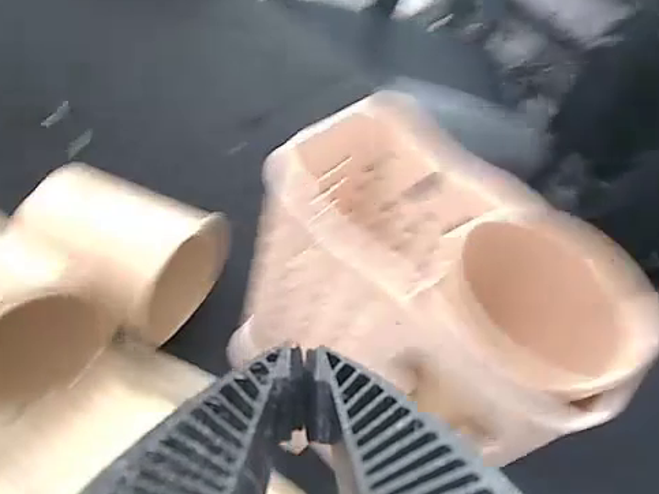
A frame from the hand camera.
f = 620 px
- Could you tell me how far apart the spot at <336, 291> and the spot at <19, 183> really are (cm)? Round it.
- 23cm
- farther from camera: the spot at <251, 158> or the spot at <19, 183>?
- the spot at <251, 158>
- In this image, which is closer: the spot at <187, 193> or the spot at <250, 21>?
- the spot at <187, 193>
